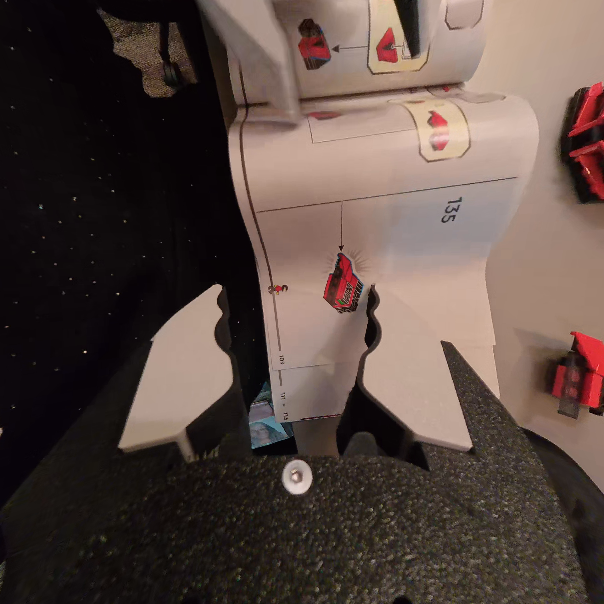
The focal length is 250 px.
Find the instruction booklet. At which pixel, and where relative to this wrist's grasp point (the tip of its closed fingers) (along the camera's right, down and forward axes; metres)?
(408, 228), offset (0.055, -0.028, -0.017)

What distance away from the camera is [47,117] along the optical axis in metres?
0.111

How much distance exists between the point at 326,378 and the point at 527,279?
0.127 metres

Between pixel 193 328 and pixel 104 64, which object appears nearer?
pixel 193 328

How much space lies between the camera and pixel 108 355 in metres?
0.122

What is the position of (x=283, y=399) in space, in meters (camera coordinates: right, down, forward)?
(-0.010, 0.055, 0.144)

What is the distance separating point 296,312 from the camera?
0.145 m

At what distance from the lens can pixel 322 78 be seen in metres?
0.130

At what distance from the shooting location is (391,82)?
0.135 meters

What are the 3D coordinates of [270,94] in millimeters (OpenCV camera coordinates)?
(-12, -81, 99)

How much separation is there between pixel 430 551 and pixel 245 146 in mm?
139

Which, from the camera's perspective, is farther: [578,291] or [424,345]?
[578,291]

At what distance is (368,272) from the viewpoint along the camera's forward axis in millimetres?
140

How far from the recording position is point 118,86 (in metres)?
0.144

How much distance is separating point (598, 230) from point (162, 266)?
0.247 meters

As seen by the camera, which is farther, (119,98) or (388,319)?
(119,98)

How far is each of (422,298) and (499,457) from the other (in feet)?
0.317

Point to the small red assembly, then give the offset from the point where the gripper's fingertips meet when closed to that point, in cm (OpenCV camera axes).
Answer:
[578,379], offset (14.0, 4.7, -1.7)

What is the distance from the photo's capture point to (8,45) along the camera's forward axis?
0.347 feet
